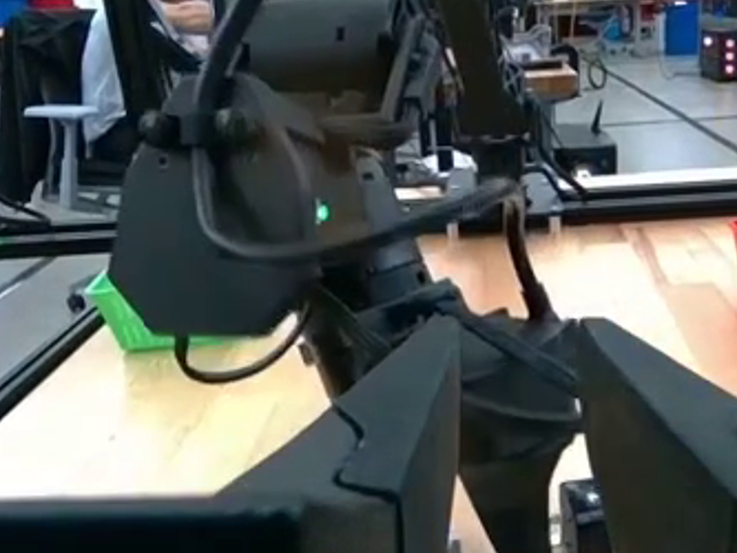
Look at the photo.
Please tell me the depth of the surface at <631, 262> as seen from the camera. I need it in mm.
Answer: Maybe 626 mm.
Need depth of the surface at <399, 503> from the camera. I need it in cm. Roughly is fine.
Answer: The camera is 6 cm from the surface at <399, 503>.
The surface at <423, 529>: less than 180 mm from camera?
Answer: Yes.
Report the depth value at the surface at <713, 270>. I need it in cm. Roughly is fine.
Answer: Depth: 59 cm.
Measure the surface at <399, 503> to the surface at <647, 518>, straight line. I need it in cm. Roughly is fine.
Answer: Around 3 cm, point to point.
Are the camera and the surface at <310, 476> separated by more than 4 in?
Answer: No.
